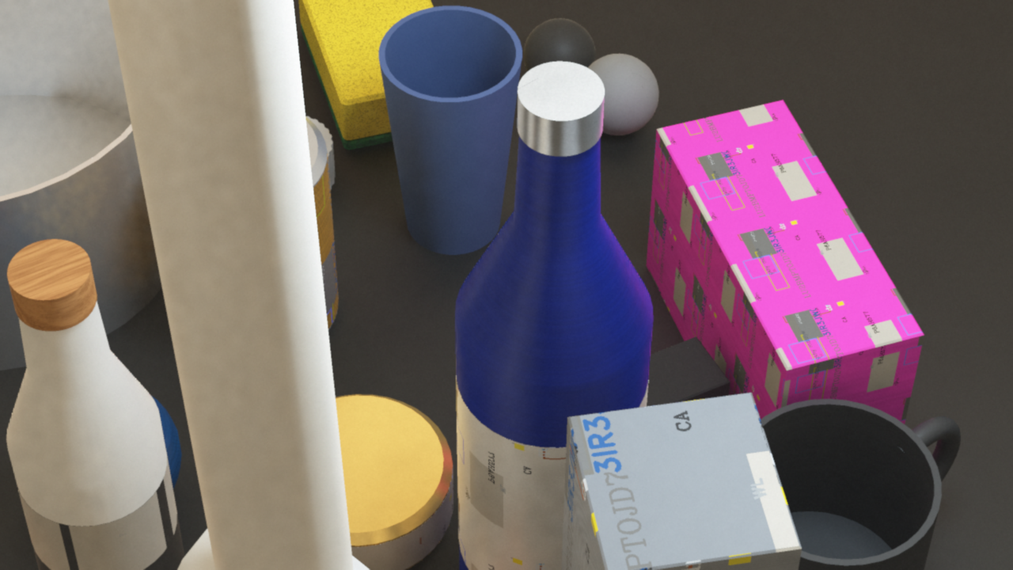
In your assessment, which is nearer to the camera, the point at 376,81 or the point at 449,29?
the point at 449,29

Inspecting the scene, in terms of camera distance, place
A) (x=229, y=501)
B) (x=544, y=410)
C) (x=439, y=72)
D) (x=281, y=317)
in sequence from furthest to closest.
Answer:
(x=439, y=72) → (x=544, y=410) → (x=229, y=501) → (x=281, y=317)

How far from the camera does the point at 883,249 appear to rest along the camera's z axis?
1133 millimetres

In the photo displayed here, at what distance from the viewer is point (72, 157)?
1.169 m

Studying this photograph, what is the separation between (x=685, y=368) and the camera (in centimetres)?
101.9

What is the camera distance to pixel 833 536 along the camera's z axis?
1.009m

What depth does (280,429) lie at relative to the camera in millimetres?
700

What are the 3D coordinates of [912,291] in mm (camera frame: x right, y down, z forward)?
(202, 3, 1114)

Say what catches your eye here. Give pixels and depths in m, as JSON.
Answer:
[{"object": "cup", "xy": [451, 132], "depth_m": 1.055}, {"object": "bottle", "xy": [84, 428], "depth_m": 0.845}]

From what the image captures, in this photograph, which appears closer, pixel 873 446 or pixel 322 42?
pixel 873 446

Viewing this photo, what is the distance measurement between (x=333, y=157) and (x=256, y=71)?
1.861 ft

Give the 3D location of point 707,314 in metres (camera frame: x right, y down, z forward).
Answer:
(0.094, 0.014, 1.044)

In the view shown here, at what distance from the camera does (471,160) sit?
107.3 cm

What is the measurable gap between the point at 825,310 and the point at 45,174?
0.427 metres

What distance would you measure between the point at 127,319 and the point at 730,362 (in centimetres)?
29.8

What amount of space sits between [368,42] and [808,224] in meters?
0.290

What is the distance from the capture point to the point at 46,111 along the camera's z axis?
3.913 ft

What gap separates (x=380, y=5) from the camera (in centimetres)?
120.4
